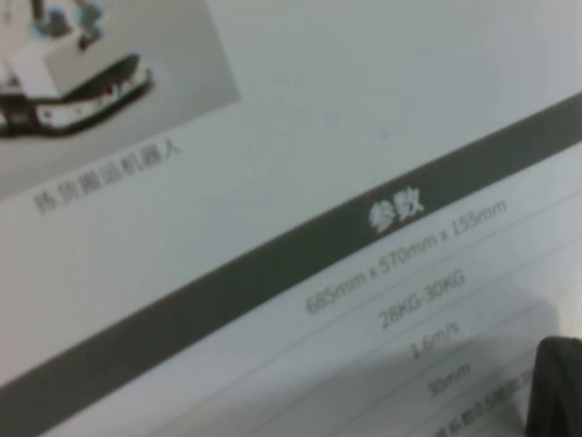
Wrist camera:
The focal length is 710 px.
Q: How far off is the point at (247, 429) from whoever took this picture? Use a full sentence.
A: From the viewpoint of this photo, the point at (247, 429) is 3.8 inches away.
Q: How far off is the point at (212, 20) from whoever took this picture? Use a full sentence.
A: From the viewpoint of this photo, the point at (212, 20) is 3.6 inches away.
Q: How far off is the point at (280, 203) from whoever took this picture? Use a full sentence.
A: From the viewpoint of this photo, the point at (280, 203) is 3.8 inches away.
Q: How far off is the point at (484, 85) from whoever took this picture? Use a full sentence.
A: From the viewpoint of this photo, the point at (484, 85) is 4.4 inches away.
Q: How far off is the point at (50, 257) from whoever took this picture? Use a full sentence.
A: From the viewpoint of this photo, the point at (50, 257) is 3.3 inches away.
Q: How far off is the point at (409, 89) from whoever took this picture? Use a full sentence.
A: From the viewpoint of this photo, the point at (409, 89) is 4.2 inches away.
